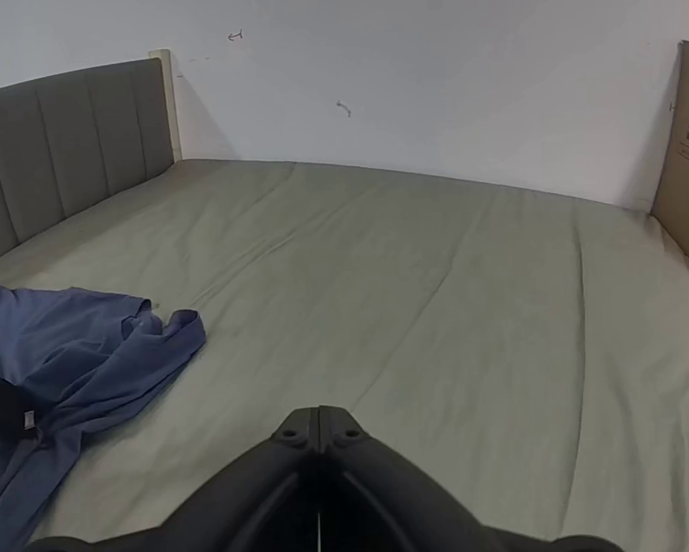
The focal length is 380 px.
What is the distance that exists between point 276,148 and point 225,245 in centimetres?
57.3

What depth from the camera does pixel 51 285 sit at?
51.8 cm

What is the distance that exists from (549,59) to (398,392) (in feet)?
2.942

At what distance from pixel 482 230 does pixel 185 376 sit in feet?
1.904

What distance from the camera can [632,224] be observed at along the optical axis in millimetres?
775

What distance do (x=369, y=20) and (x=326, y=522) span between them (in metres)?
1.050

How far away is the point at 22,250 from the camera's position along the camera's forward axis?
0.620 m

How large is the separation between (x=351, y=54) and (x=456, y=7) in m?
0.308

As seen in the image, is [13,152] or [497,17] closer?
[13,152]

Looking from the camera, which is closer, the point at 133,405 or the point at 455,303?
the point at 133,405

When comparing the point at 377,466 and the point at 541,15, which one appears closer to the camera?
the point at 377,466

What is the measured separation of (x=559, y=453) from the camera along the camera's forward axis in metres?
0.306

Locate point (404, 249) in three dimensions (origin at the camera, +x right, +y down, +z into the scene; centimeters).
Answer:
(10.1, -4.3, 63.4)

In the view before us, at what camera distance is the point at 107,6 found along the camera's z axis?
0.958 metres

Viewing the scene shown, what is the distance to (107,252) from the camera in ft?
2.020

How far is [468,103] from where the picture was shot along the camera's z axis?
89.7cm

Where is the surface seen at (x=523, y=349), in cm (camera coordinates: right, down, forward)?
(21.9, 9.0, 43.1)

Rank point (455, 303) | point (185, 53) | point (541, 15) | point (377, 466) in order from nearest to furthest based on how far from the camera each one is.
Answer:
point (377, 466)
point (455, 303)
point (541, 15)
point (185, 53)

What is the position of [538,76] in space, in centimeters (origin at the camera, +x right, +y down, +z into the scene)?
(50.2, -49.4, 80.6)

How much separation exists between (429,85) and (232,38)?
59.1cm

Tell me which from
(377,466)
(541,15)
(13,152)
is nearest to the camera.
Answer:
(377,466)

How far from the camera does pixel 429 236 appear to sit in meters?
0.681

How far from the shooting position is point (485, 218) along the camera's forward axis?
0.757 meters
